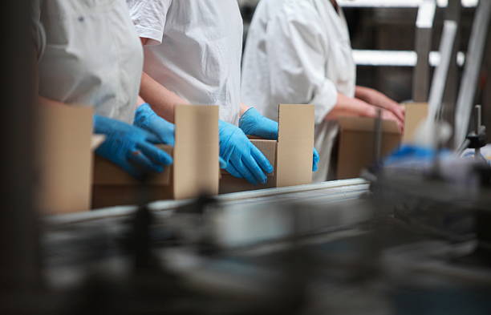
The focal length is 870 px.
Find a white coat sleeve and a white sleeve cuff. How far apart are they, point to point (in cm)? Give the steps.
White coat sleeve: at (299, 62), depth ≈ 334.8 cm
White sleeve cuff: at (324, 100), depth ≈ 340.1 cm
Offset in the image plane ≈ 17.6 cm
Depth offset = 340.1 - 334.8 = 5.3 cm
Total distance = sqrt(offset in the image plane^2 + depth offset^2) = sqrt(17.6^2 + 5.3^2) = 18.4 cm
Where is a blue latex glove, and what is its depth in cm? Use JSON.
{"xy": [265, 129], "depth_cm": 255.2}
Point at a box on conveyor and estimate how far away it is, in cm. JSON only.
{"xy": [176, 175], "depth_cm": 187.5}
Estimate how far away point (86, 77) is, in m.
2.002
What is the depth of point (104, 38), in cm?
207.4
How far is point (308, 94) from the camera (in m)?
3.365
